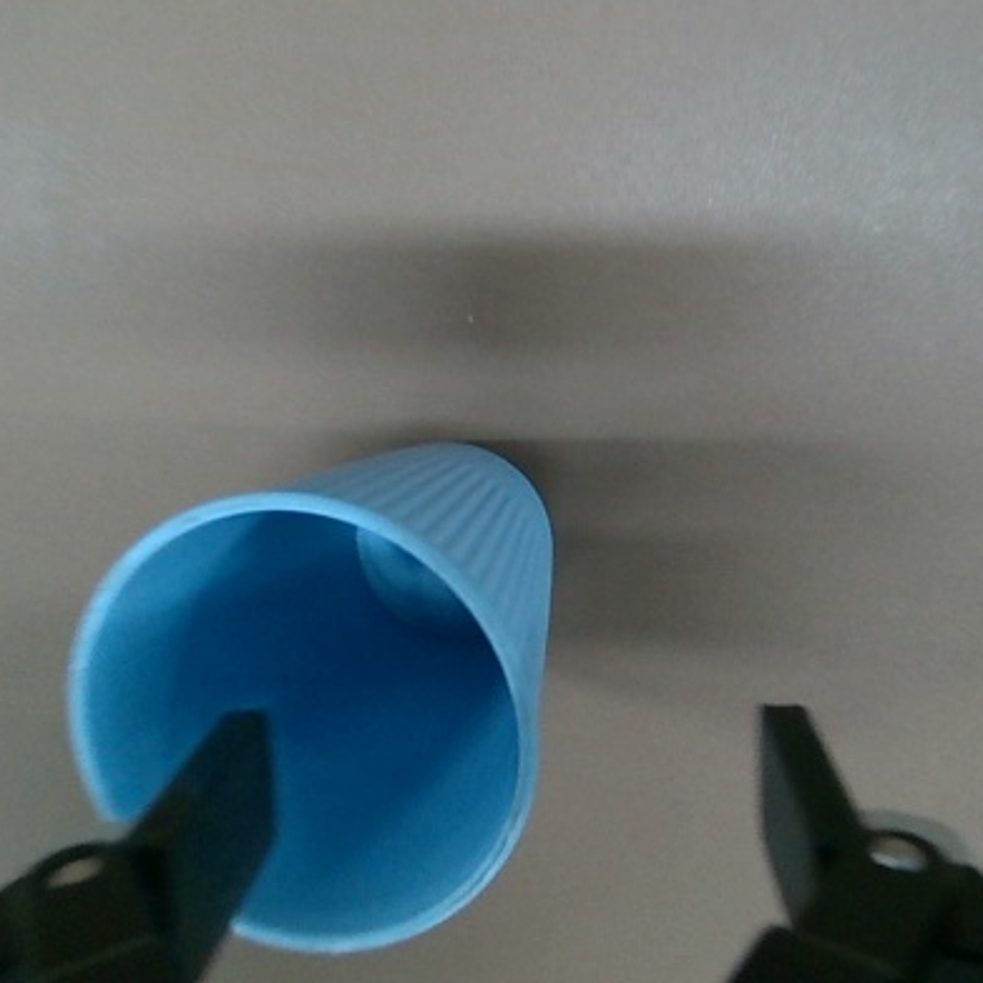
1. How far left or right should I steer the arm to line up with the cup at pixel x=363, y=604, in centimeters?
4.8 centimeters to the left, more or less.
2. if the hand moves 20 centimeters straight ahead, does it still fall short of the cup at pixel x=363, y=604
No
